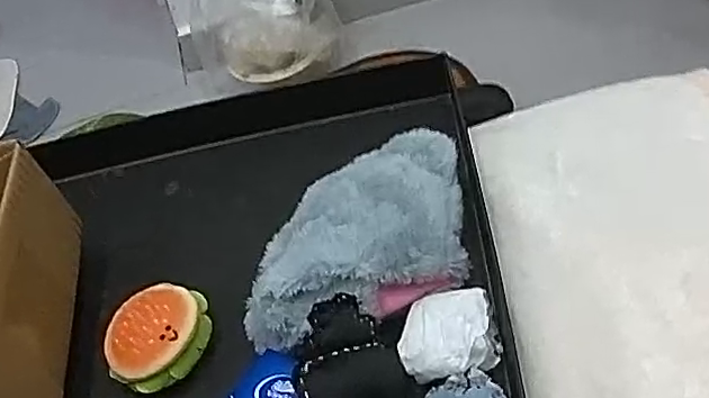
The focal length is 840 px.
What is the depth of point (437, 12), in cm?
143.3
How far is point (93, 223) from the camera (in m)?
0.537
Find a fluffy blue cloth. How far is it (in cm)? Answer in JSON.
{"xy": [384, 219], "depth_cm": 40.3}
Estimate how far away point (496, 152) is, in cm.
48.8
